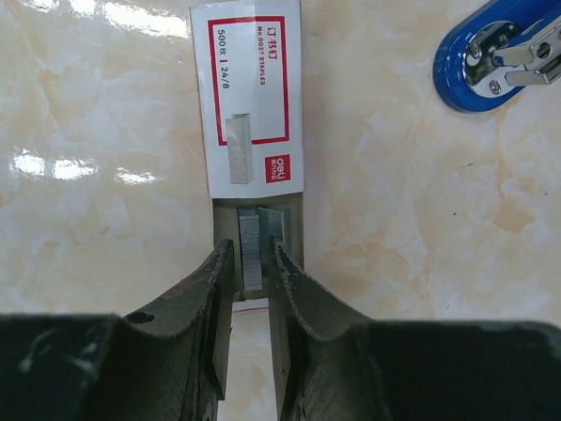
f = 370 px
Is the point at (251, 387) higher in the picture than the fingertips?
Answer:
no
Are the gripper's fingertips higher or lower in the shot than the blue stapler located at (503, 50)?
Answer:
lower
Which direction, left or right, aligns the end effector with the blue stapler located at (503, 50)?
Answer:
right
